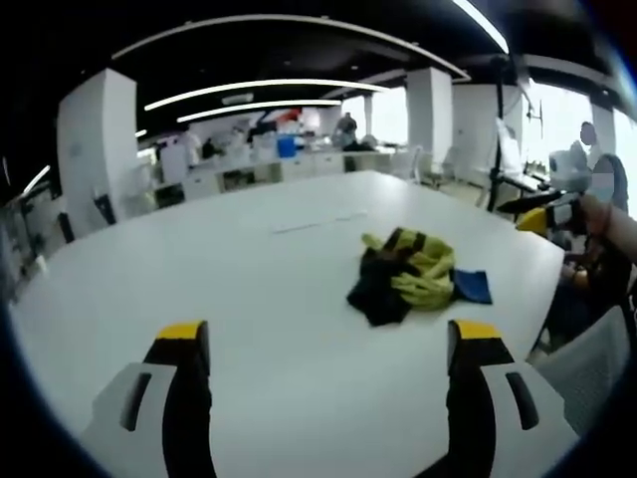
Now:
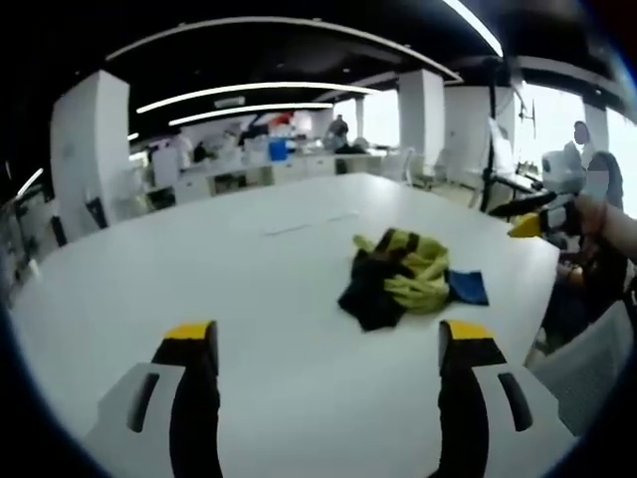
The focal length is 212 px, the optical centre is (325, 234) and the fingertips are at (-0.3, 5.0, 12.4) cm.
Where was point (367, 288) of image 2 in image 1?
[375, 287]
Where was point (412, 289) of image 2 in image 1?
[418, 287]
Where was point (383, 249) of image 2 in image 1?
[391, 248]
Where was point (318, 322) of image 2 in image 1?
[324, 320]
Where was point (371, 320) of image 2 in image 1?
[379, 316]
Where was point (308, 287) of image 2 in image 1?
[317, 284]
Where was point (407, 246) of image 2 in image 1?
[414, 245]
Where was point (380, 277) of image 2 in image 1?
[388, 275]
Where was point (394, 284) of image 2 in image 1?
[401, 281]
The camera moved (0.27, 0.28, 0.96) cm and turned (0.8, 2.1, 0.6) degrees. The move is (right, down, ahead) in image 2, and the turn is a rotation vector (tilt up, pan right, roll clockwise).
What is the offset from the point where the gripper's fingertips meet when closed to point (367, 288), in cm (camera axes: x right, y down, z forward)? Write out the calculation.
Match in image 1: (375, 287)
Lens distortion: small
Corrected for the turn = (375, 287) rotated by (-0.8, -2.1, -0.6) degrees = (368, 289)
Parallax in x = 368 - 367 = 1 px, too small to triangulate
Depth by eye ≈ 29.9 cm
Right of the camera ≈ 6.1 cm
Down from the camera ≈ 7.8 cm
Offset = (right, down, depth) - fingertips = (6.1, 7.8, 29.9) - (-0.3, 5.0, 12.4) = (6.4, 2.8, 17.5) cm
Between the fingers? no
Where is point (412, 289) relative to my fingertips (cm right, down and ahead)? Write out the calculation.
Match in image 1: (418, 287)
Lens distortion: small
Corrected for the turn = (418, 287) rotated by (-0.8, -2.1, -0.6) degrees = (410, 288)
Parallax in x = 410 - 412 = -2 px, too small to triangulate
Depth by eye ≈ 27.8 cm
Right of the camera ≈ 12.4 cm
Down from the camera ≈ 7.8 cm
Offset = (right, down, depth) - fingertips = (12.4, 7.8, 27.8) - (-0.3, 5.0, 12.4) = (12.7, 2.8, 15.4) cm
Between the fingers? no
